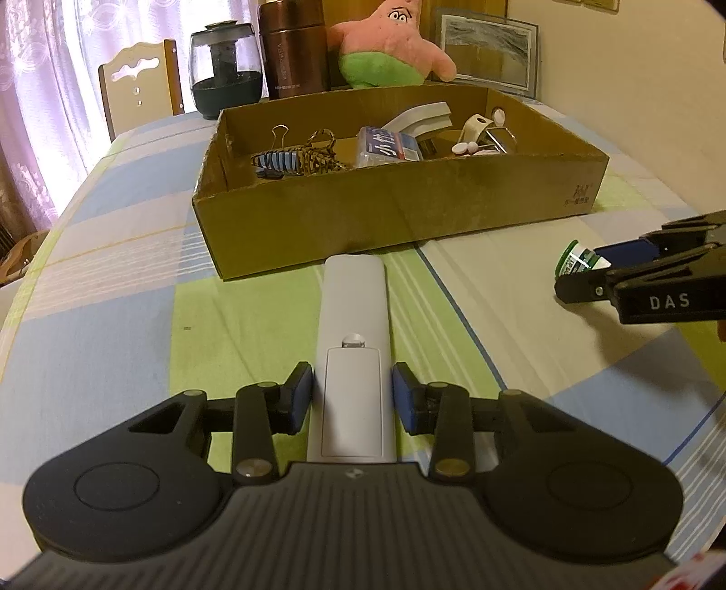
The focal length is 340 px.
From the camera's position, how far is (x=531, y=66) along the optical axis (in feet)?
1.663

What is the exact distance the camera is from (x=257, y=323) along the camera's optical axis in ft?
0.644

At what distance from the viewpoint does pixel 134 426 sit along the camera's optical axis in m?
0.069

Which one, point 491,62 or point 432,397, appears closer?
point 432,397

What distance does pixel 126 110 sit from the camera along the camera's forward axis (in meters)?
0.941

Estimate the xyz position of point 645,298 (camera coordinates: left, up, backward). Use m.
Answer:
(-0.134, -0.004, -0.112)

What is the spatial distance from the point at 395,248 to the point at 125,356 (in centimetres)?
20.1

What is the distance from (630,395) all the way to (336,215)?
0.711 ft

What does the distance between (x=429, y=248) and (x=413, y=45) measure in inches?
17.16

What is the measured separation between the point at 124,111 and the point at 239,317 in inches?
51.23

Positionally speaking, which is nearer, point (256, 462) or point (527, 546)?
point (527, 546)

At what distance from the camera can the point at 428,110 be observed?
1.006 feet

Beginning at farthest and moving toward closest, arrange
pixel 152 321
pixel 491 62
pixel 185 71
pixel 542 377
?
1. pixel 185 71
2. pixel 491 62
3. pixel 152 321
4. pixel 542 377

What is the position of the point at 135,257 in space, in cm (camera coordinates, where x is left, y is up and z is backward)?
(18.5, 2.7, -24.3)

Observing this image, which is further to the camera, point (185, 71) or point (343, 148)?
point (185, 71)

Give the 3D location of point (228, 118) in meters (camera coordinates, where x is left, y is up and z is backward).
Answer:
(0.139, 0.189, -0.325)

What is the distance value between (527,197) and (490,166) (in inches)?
2.13

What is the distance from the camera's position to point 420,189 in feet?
0.680

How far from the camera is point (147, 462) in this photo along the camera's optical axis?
5.4 cm

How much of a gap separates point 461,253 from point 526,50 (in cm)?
59.0

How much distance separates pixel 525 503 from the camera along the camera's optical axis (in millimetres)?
46

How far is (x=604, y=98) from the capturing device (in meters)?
0.405

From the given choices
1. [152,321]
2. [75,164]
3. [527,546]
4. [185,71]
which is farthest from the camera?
[75,164]
